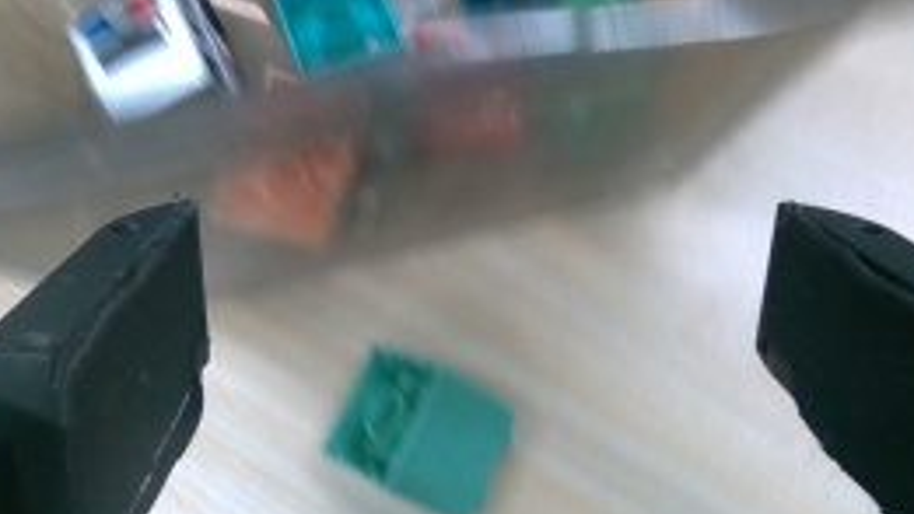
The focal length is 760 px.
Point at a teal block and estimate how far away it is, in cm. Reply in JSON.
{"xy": [425, 428], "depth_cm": 17.8}
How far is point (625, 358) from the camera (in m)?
0.211
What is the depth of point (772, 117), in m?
0.236
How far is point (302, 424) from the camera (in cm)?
20.9
